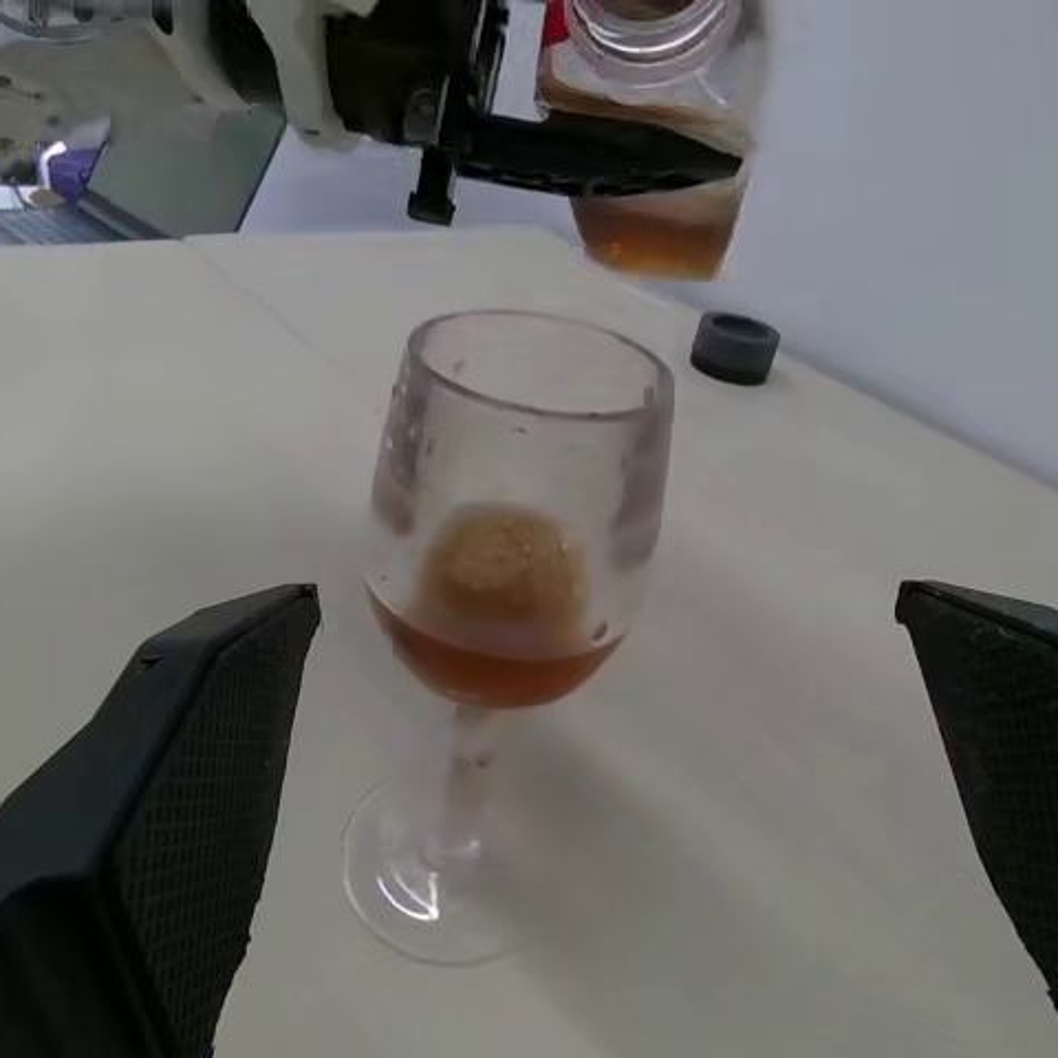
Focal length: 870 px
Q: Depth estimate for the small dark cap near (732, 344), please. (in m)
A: 0.647 m
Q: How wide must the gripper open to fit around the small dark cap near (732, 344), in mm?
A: 61 mm
